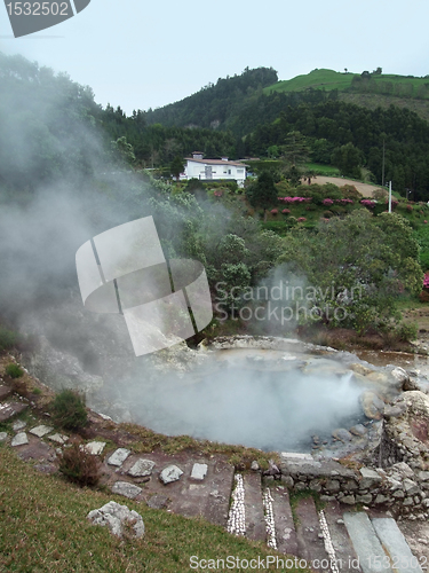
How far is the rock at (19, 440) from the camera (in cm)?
546.1
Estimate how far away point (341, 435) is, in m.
7.016
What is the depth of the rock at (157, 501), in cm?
474.6
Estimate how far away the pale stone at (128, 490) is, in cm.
489.1
